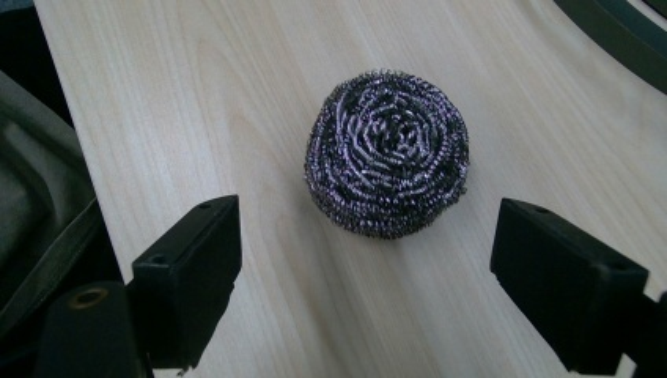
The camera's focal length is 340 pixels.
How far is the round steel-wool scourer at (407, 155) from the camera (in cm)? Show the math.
True span: about 5.8 cm
Endpoints: (307, 155), (468, 155)
Span in the image = 468 - 307 = 161 px
Depth = focal length * true span / span in the image = 340 * 5.8 / 161 = 12.2 cm
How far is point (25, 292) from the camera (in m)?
0.22
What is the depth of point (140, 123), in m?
0.16
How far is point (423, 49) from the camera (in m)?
0.17
